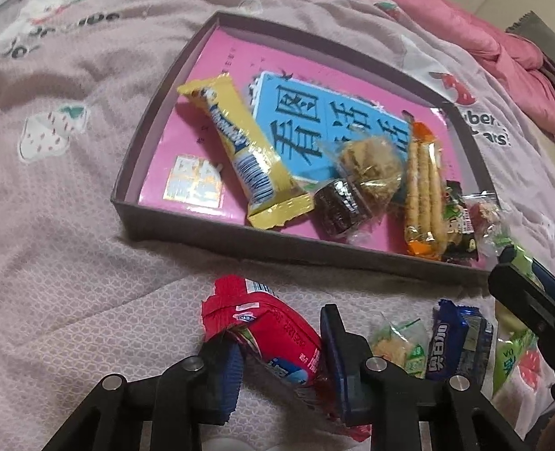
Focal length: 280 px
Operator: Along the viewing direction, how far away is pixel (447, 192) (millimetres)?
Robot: I'd say 189 mm.
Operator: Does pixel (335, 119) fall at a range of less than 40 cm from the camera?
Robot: Yep
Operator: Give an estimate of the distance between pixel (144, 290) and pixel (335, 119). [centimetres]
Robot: ~19.1 cm
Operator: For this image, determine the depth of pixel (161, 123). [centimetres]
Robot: Depth: 15.4 cm.
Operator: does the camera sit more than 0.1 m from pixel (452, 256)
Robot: Yep
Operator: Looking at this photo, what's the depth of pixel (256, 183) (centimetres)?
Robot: Approximately 14.1 cm.
